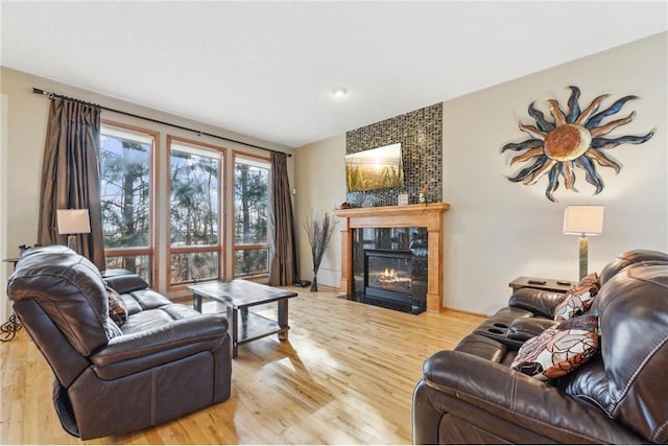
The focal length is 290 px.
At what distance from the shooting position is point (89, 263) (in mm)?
1801

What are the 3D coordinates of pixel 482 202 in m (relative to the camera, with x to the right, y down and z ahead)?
(1.82, -0.26, 3.52)

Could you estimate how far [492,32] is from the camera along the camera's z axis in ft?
8.04

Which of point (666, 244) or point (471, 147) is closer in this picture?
point (666, 244)

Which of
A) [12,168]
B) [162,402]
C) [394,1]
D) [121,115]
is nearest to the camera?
[162,402]

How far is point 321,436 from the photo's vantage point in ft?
5.09

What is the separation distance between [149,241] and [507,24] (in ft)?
15.8

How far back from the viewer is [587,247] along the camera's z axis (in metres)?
2.66

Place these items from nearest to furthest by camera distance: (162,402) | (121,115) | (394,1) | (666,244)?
(162,402) < (394,1) < (666,244) < (121,115)

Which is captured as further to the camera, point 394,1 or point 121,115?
point 121,115

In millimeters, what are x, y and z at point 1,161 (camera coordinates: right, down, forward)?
(-3447, -639, 2979)

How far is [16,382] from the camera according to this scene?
202 centimetres

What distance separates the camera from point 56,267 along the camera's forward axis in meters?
1.35

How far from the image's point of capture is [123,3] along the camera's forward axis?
212 centimetres

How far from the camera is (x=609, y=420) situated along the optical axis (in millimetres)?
838

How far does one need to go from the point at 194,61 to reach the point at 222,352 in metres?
2.71

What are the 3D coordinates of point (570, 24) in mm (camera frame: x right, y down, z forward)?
(1958, -1642, 2379)

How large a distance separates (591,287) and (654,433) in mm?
1336

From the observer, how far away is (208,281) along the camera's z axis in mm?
4691

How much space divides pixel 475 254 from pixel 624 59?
232cm

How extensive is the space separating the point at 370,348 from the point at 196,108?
3.78 m

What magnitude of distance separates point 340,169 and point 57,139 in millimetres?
3756

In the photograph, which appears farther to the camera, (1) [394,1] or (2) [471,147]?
(2) [471,147]
